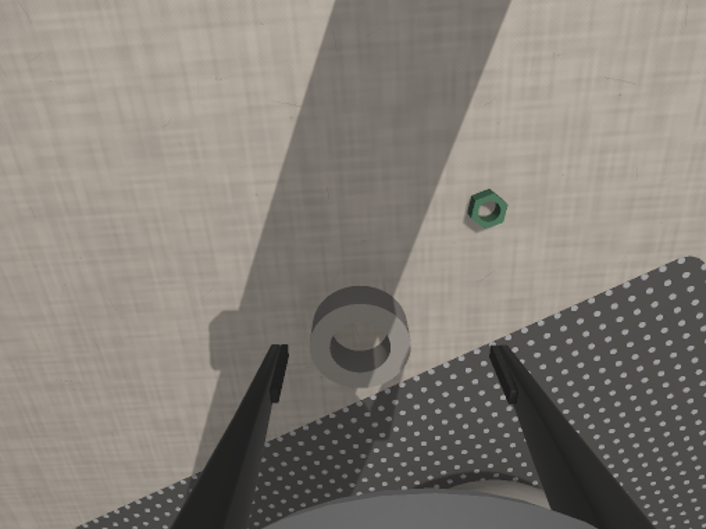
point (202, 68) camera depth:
0.195 m
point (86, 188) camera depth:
0.219 m
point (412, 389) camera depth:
0.273 m
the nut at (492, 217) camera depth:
0.220 m
